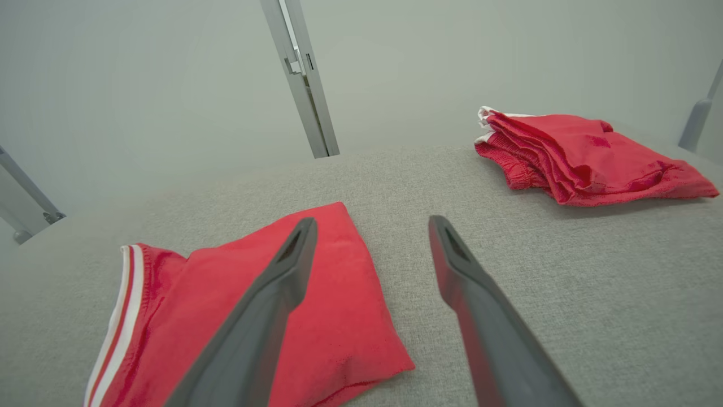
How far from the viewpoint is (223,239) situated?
0.31 m

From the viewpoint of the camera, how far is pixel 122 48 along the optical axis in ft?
2.12

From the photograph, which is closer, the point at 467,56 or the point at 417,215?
the point at 417,215

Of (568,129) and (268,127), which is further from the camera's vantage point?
(268,127)

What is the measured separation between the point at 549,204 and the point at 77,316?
0.47 m

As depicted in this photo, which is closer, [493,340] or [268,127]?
[493,340]

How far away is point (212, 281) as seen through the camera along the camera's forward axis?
21.6cm

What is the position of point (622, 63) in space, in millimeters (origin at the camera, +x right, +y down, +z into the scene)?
(616, -328, 623)

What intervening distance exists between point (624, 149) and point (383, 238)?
10.68 inches

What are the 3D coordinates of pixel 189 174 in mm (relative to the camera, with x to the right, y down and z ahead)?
(-519, -86, 845)

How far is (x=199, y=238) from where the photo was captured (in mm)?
325

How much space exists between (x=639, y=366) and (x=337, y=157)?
0.40 meters

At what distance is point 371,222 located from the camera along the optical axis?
286mm

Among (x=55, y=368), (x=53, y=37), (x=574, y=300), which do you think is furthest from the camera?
(x=53, y=37)

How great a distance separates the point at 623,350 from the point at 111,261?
49.1 centimetres

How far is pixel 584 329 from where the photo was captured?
171 mm

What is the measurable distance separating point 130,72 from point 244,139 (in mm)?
313

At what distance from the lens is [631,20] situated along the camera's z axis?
574 millimetres

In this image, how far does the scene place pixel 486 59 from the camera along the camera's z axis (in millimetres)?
639

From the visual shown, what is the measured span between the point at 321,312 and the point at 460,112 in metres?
0.67

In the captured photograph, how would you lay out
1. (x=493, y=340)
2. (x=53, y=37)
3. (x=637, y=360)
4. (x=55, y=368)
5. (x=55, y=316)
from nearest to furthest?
(x=493, y=340) → (x=637, y=360) → (x=55, y=368) → (x=55, y=316) → (x=53, y=37)

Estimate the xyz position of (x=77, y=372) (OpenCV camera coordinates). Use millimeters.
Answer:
(-234, 141, 216)

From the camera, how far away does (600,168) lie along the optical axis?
24.4cm
